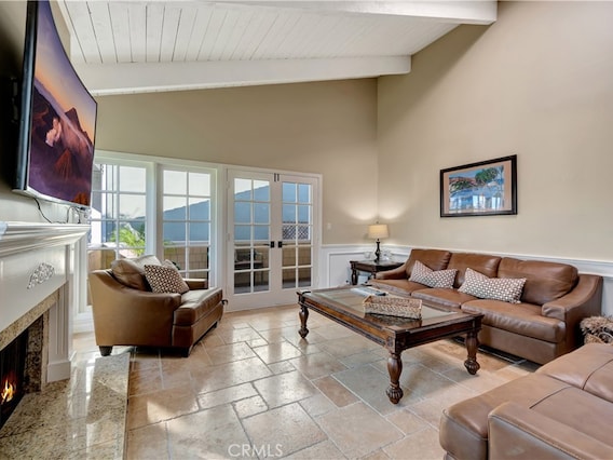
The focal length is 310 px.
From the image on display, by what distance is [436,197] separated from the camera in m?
4.37

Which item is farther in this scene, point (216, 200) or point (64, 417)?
point (216, 200)

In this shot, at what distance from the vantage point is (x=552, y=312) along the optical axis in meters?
2.49

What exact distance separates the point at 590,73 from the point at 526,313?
2.34m

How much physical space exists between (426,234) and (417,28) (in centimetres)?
273

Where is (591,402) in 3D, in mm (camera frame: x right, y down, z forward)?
(1212, 730, 1292)

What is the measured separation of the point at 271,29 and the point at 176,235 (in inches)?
103

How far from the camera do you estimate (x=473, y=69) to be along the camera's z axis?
154 inches

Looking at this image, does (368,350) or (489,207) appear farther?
(489,207)

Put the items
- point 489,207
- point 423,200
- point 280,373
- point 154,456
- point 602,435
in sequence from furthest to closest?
1. point 423,200
2. point 489,207
3. point 280,373
4. point 154,456
5. point 602,435

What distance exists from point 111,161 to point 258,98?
6.84ft

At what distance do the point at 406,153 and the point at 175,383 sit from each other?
14.1 feet

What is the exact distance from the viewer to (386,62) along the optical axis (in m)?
4.58

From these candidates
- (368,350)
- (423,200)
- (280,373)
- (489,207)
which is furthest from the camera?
(423,200)

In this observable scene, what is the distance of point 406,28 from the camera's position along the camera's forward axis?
3839 mm

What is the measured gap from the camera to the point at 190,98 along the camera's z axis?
3.98 meters

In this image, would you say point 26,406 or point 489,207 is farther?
point 489,207

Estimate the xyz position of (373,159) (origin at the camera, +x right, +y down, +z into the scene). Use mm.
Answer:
(1187, -1240, 5393)

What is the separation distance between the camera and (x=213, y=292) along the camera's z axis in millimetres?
3334

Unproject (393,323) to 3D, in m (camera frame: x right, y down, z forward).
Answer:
(0.62, 0.67, 2.20)

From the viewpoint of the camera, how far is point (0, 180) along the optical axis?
1.29 meters

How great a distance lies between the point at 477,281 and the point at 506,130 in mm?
1797

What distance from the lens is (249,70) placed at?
356 centimetres
